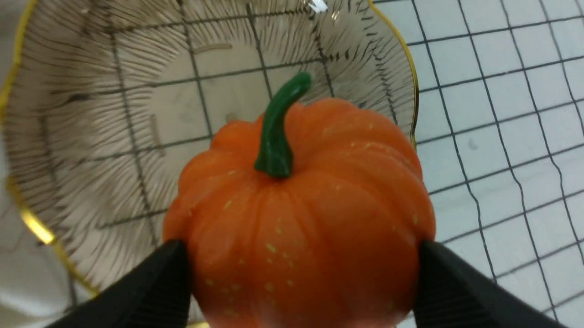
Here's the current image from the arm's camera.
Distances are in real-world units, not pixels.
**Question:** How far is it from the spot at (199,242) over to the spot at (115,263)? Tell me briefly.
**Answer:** The distance is about 6.0in.

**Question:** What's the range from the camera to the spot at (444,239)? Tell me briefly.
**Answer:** Around 12.5in.

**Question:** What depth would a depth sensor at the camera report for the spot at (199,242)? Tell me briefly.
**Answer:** Looks like 4.0in.

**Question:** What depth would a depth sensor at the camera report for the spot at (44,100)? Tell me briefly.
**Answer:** Roughly 9.3in from the viewpoint.

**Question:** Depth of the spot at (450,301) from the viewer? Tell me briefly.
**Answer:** The depth is 3.7in.

